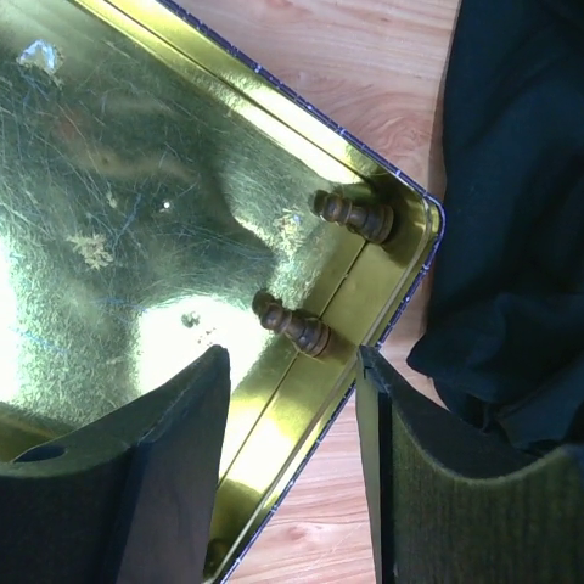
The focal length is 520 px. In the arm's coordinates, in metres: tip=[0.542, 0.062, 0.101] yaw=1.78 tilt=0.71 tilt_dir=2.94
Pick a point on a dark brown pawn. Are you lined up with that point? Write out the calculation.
Dark brown pawn: pixel (365, 219)
Where the gripper would land, going straight down: (244, 301)
Error right in the image ≈ 0.044 m
Error up in the image ≈ 0.033 m
Image right, in the arm's axes = (cos(yaw), sin(yaw)) = (cos(1.78), sin(1.78)) = (-0.208, 0.978)
Image up, in the arm's axes = (-sin(yaw), cos(yaw)) = (-0.978, -0.208)
Move = error right · image right + error up · image up = 0.044 · (-0.208, 0.978) + 0.033 · (-0.978, -0.208) = (-0.041, 0.036) m
Goal = tip + move = (0.542, 0.062) + (-0.041, 0.036) = (0.501, 0.098) m
Distance to move = √((-0.041)² + 0.036²) = 0.055 m
Lined up (within 0.02 m)? 0.055 ≥ 0.02, so no
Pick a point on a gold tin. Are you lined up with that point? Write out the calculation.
Gold tin: pixel (68, 167)
Where the gripper would land, going straight down: (244, 301)
Error right in the image ≈ -0.060 m
Error up in the image ≈ 0.053 m
Image right, in the arm's axes = (cos(yaw), sin(yaw)) = (cos(1.78), sin(1.78)) = (-0.208, 0.978)
Image up, in the arm's axes = (-sin(yaw), cos(yaw)) = (-0.978, -0.208)
Move = error right · image right + error up · image up = -0.060 · (-0.208, 0.978) + 0.053 · (-0.978, -0.208) = (-0.039, -0.070) m
Goal = tip + move = (0.542, 0.062) + (-0.039, -0.070) = (0.503, -0.008) m
Distance to move = √((-0.039)² + (-0.070)²) = 0.080 m
Lined up (within 0.02 m)? 0.080 ≥ 0.02, so no
